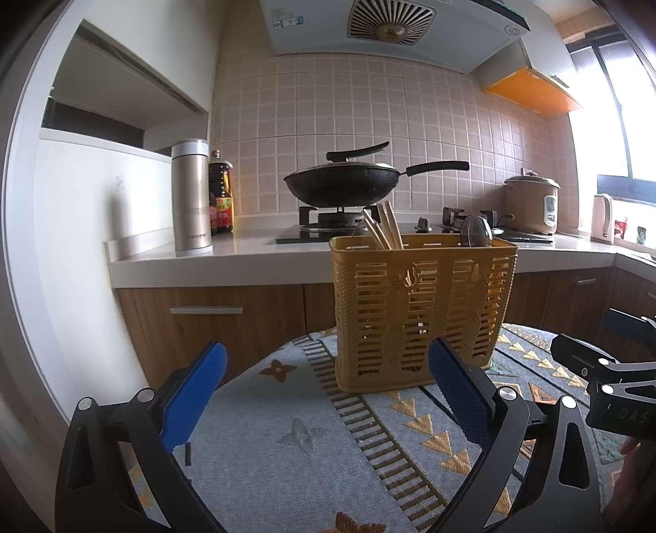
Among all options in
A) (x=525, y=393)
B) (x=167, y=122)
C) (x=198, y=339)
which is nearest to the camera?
(x=525, y=393)

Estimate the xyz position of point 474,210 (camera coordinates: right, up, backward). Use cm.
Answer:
(65.1, 27.4, -96.2)

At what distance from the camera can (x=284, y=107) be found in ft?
2.713

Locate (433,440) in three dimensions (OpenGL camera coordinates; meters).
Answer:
(0.088, -0.140, -0.162)

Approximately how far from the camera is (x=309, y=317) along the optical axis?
41.3 centimetres

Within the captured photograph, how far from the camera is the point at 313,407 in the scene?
8.48 inches

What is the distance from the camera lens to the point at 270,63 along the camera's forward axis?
0.765 metres

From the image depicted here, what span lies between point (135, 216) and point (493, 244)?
2.212ft

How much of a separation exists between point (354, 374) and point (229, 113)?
3.375 feet

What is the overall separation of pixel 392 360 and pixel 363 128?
2.992ft

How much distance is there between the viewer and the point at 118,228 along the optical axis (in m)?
0.392

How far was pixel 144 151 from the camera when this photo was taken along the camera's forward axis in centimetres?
44.9

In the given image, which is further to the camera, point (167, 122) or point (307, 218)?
point (167, 122)

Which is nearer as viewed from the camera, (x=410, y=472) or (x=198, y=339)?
(x=410, y=472)

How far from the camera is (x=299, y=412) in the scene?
20.9 centimetres

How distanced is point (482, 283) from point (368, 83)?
992mm

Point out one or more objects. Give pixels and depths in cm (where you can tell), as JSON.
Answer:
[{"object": "kettle", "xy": [602, 217]}, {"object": "patterned tablecloth", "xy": [287, 443], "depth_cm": 17.3}, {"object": "black wok", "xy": [342, 187], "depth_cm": 55.4}, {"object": "steel thermos", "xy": [191, 197], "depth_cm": 36.3}, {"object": "yellow slatted utensil basket", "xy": [422, 312], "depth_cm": 20.9}, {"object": "metal spoon bowl", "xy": [476, 232], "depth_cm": 24.4}]

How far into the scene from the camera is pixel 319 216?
2.215 feet
